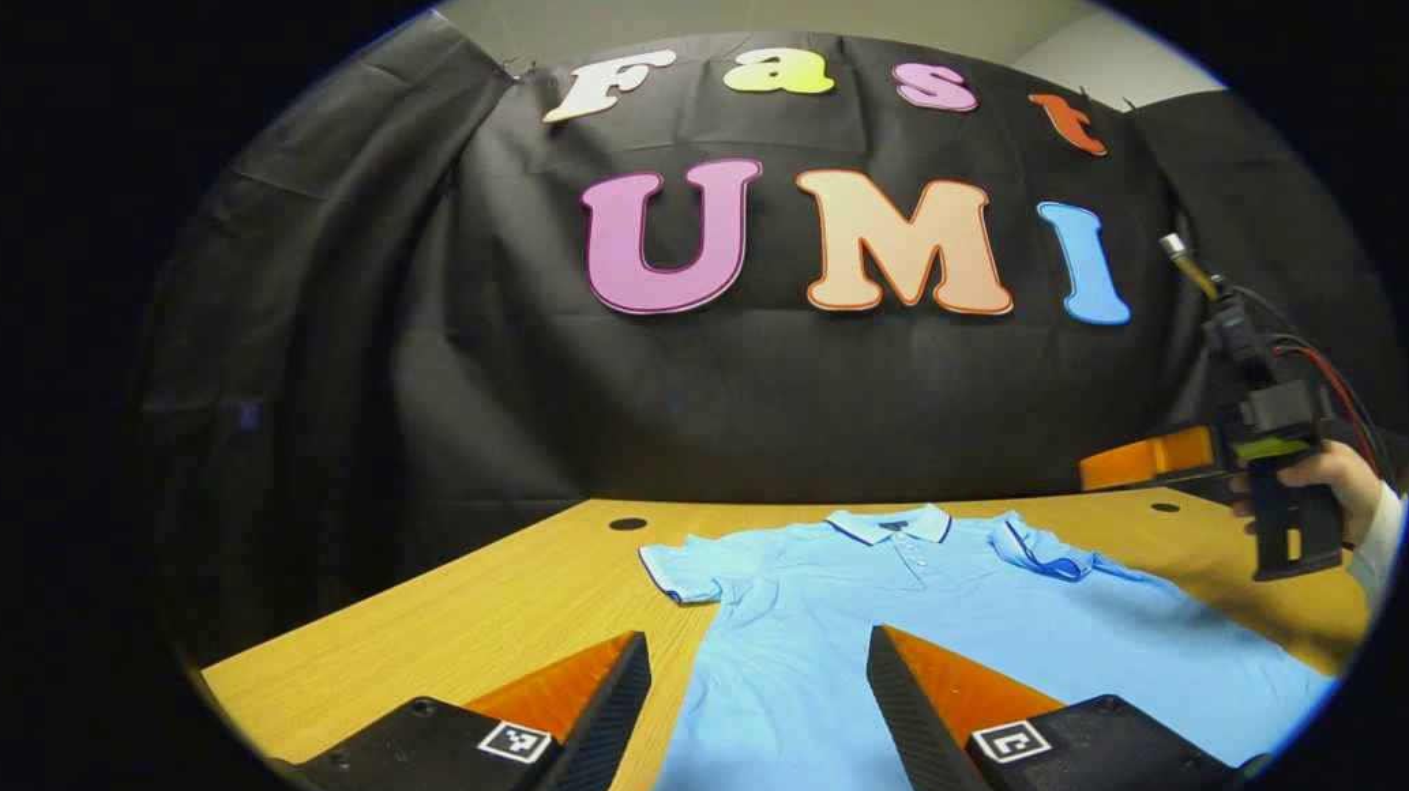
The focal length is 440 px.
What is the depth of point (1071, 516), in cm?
47.8
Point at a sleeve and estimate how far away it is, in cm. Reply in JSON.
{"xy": [694, 569], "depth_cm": 39.1}
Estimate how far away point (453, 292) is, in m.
0.610
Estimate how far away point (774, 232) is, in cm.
60.4
